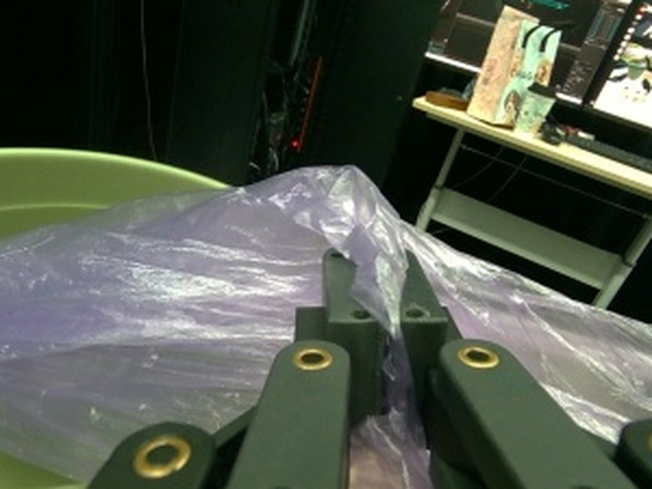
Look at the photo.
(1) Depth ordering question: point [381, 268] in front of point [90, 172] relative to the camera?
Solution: Yes
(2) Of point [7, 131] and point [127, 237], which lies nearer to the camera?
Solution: point [127, 237]
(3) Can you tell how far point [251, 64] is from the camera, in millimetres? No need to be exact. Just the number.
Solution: 1502
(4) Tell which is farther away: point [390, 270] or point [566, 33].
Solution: point [566, 33]
